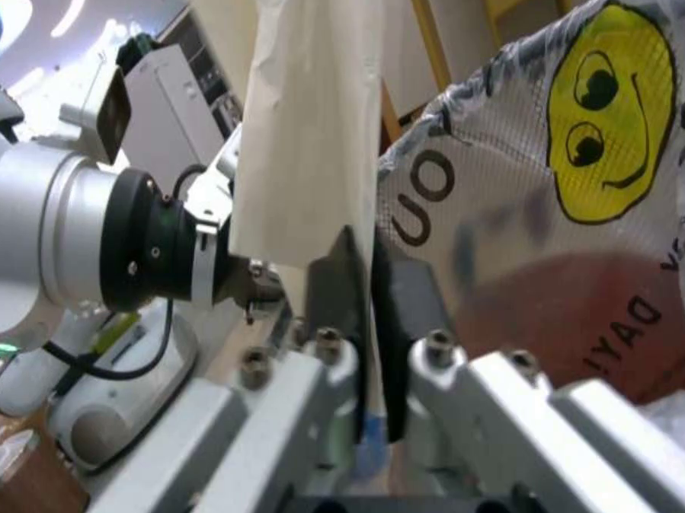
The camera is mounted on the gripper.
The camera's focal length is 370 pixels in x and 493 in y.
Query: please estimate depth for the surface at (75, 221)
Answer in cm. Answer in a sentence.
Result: The distance between the lens and the surface at (75, 221) is 20.2 cm.
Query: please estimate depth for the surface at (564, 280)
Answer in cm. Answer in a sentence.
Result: The distance between the lens and the surface at (564, 280) is 23.7 cm.
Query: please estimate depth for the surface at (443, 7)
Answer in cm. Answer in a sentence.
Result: The distance between the lens and the surface at (443, 7) is 215.8 cm.
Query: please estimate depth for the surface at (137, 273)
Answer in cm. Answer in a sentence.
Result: The distance between the lens and the surface at (137, 273) is 21.6 cm.
